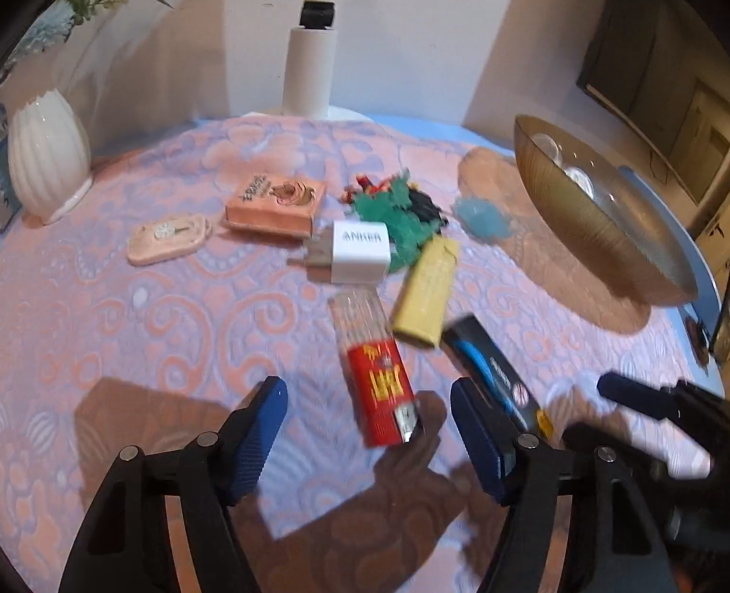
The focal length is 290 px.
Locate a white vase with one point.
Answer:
(47, 154)

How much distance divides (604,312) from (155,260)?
32.7 centimetres

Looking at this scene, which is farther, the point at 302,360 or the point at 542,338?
the point at 542,338

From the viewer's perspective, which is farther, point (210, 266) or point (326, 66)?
point (326, 66)

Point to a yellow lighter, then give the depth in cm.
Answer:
(426, 292), 14.8 cm

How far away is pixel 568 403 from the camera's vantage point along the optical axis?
133 mm

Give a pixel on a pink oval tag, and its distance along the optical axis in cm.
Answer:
(169, 238), 14.3 cm

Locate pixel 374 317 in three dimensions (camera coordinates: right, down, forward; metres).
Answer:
(0.005, 0.010, 0.146)

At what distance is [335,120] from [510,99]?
0.309 metres

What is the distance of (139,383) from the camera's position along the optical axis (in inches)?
4.00

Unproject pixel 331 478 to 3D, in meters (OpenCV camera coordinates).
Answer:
(-0.013, 0.071, 0.098)

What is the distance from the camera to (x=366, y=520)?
89mm

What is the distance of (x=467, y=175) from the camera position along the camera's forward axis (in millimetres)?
252

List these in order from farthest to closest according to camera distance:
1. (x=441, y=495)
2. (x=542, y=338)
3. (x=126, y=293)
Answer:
(x=542, y=338) → (x=126, y=293) → (x=441, y=495)

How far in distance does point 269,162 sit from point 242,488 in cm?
20.4

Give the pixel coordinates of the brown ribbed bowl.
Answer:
(604,212)

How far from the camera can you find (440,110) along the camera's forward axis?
35.4 cm

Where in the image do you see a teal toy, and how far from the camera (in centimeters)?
(483,219), 19.6 centimeters

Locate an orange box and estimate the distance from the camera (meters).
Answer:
[276, 204], 0.157 meters

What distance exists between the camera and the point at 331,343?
0.439 feet

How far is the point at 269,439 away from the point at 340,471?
34mm

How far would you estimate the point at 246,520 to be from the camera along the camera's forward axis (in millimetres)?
81

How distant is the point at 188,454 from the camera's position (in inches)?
2.38
